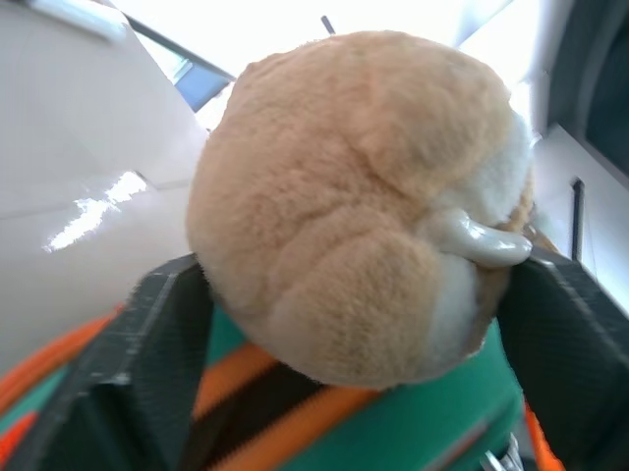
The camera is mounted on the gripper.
lens-to-tan plush toy at column 359, row 206 distance (meters): 0.07
pixel column 427, row 77 camera depth (meters): 0.07
pixel column 75, row 27 distance to camera (meters): 0.55
pixel column 535, row 393 distance from viewpoint (meters): 0.08
measured depth of pixel column 406, row 354 (meters): 0.07
lens-to-pixel column 349, row 86 distance (meters): 0.08
